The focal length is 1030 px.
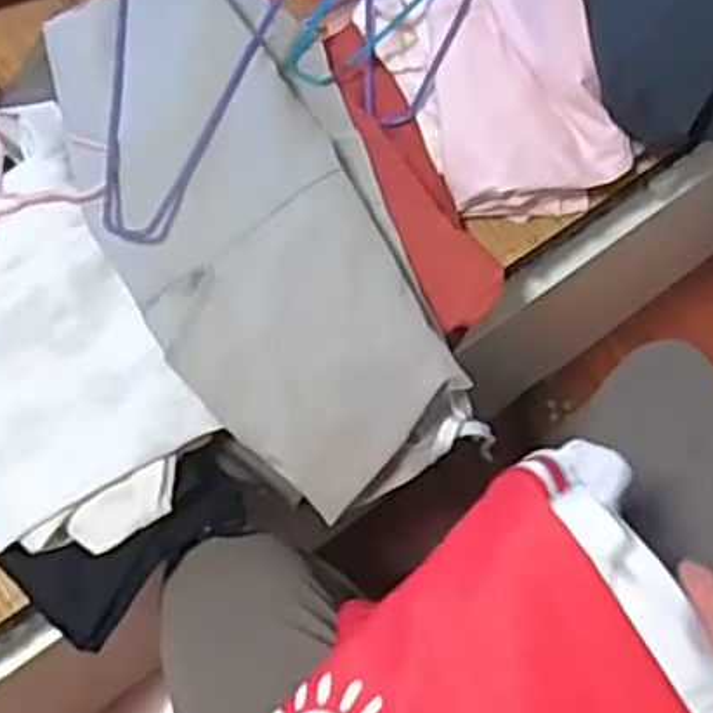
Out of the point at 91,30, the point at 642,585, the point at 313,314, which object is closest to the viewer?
the point at 642,585

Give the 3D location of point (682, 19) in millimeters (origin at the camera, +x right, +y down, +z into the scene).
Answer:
(210, -217, 637)

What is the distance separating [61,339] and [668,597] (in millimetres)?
398

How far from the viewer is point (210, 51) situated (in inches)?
25.66

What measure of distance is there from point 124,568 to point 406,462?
0.589ft

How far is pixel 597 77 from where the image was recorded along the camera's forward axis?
26.81 inches

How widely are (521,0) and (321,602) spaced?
1.404 ft

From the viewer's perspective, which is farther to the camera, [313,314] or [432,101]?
[432,101]

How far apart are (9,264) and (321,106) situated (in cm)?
22.0

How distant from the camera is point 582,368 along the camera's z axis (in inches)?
43.36

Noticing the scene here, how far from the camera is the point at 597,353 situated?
3.637 feet

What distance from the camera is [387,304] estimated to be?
0.602 meters

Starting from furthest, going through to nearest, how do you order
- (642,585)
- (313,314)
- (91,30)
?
1. (91,30)
2. (313,314)
3. (642,585)

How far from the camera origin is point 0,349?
64.6 cm

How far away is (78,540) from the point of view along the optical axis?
628mm

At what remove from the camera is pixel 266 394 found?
1.974 feet

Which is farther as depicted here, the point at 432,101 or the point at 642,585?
the point at 432,101

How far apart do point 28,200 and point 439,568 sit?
0.388 m

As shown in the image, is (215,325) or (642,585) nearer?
(642,585)

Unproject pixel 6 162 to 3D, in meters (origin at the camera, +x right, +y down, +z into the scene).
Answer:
(-0.229, -0.128, 0.694)

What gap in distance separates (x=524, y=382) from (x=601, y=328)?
4.28 inches

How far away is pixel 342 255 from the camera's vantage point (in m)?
0.606

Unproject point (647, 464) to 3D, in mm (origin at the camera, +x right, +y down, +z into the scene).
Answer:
(171, 63, 592)
